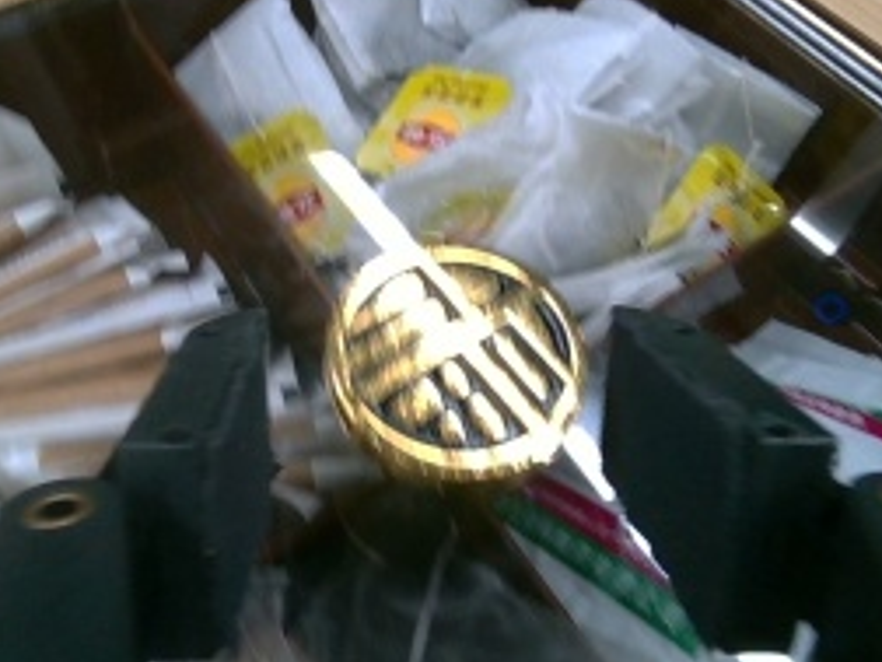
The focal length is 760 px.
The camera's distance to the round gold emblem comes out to 0.10 m.
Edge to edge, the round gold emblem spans 0.03 m.
